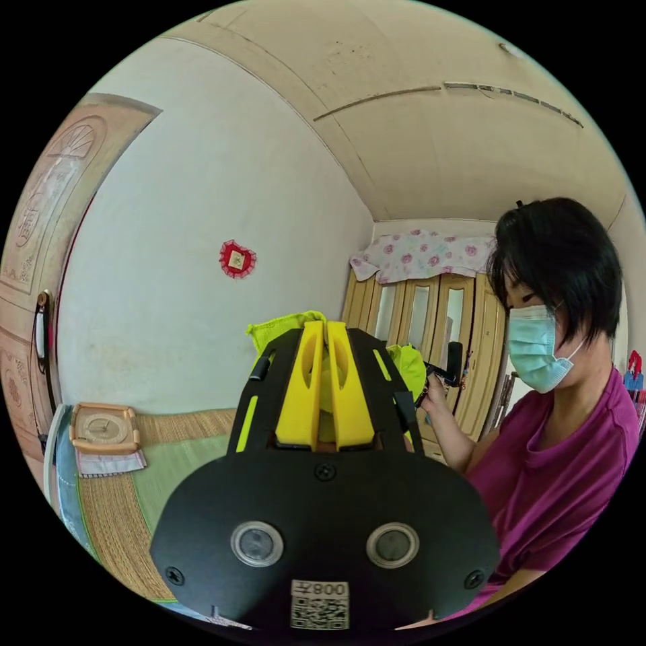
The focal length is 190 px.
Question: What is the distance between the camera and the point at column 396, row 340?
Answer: 245.5 cm

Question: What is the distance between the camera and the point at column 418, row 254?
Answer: 229.4 cm

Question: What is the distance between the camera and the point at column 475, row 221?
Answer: 242.9 cm

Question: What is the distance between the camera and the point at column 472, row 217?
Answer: 240.5 cm

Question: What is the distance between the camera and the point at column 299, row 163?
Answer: 164.4 cm

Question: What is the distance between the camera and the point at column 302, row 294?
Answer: 215.6 cm

